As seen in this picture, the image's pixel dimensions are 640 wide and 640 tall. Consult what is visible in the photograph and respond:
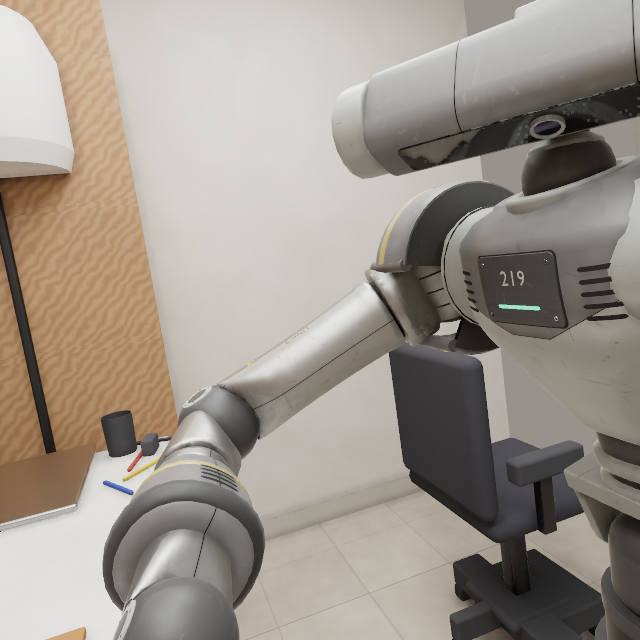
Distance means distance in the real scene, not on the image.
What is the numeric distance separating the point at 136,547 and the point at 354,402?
6.986ft

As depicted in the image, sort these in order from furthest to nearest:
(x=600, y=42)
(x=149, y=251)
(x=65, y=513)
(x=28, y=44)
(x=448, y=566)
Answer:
1. (x=149, y=251)
2. (x=448, y=566)
3. (x=28, y=44)
4. (x=65, y=513)
5. (x=600, y=42)

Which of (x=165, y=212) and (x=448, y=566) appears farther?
(x=165, y=212)

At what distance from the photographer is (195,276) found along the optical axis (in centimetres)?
216.9

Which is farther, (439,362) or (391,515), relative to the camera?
(391,515)

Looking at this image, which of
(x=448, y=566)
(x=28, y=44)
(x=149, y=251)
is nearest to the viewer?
(x=28, y=44)

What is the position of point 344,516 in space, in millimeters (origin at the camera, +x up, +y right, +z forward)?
(-951, 119, 2437)

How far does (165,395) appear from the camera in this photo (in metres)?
1.725

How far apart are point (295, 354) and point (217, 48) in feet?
6.599

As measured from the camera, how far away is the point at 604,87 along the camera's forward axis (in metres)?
0.326

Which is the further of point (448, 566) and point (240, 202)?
point (240, 202)

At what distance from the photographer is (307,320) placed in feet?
7.696

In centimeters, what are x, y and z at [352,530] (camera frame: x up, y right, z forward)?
(-96.2, 14.9, 230.2)

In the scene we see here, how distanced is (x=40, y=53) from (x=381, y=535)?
2171 millimetres

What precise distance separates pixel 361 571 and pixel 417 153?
1.944 metres

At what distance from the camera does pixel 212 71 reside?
2138 millimetres

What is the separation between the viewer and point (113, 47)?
79.11 inches

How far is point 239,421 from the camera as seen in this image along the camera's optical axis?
561 mm

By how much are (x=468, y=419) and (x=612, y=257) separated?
969 mm

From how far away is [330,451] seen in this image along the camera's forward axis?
7.958 feet

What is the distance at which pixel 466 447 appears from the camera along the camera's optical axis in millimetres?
1264

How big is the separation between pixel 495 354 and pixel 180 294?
5.442 feet

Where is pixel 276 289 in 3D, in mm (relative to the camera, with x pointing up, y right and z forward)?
(139, -198, 2288)
